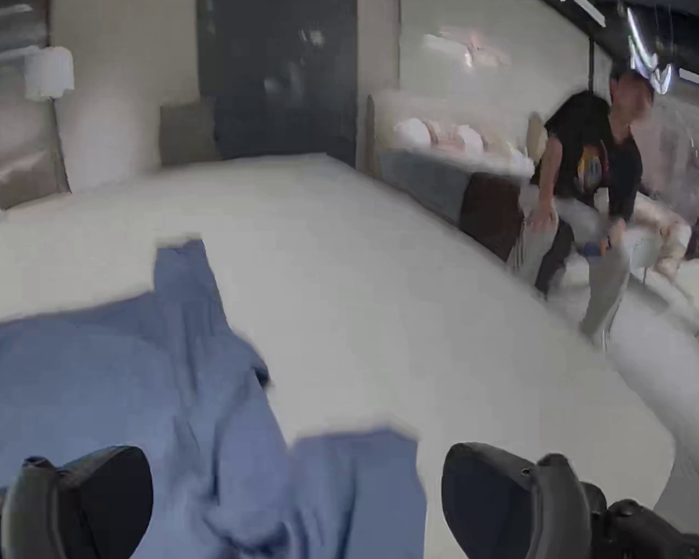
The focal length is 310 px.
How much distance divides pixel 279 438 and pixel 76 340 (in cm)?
26.4

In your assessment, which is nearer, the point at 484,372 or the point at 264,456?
the point at 264,456

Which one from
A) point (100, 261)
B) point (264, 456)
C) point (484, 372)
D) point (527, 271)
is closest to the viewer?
point (264, 456)

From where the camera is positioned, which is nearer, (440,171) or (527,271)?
(527,271)

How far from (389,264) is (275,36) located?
2.783m

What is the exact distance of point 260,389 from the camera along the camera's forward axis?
24.6 centimetres

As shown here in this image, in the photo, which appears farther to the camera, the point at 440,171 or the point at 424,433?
the point at 440,171

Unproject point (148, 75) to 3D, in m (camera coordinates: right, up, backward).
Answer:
(-1.595, 1.787, -1.892)

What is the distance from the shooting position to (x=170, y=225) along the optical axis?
0.553 meters

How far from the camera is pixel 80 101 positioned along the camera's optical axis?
1.699m

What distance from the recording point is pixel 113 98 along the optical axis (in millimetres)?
1839

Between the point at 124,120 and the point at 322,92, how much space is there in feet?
5.897

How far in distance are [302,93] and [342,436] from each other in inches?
116.33

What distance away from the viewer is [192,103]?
1580 millimetres

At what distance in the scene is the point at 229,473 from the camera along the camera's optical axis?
179 millimetres

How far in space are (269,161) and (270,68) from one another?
1775mm

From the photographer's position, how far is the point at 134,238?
1.641 ft

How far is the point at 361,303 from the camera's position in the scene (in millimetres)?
370

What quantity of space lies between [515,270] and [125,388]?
125.2 centimetres

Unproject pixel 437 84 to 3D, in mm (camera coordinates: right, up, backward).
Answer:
(987, 2056, -2842)

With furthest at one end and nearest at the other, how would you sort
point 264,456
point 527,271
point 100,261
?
point 527,271, point 100,261, point 264,456

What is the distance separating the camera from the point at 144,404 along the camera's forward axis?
0.210 metres

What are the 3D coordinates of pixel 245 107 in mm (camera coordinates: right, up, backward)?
(-860, 1543, -2395)
